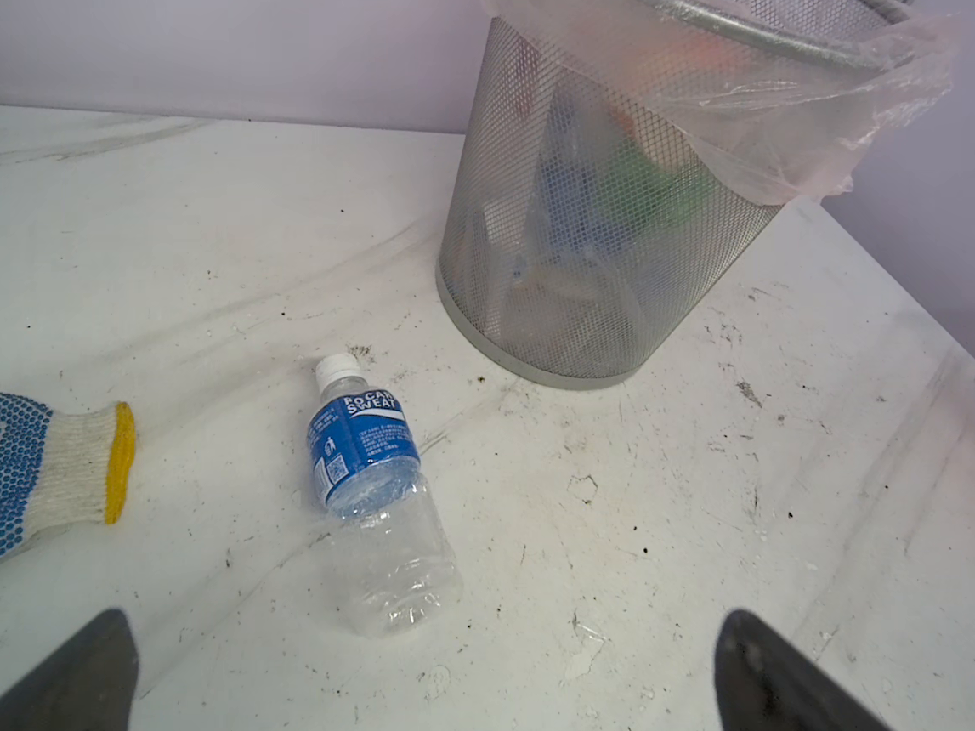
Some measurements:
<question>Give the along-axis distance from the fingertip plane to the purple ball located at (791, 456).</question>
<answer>I can't spot any purple ball.</answer>
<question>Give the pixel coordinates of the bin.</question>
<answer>(512, 188)</answer>
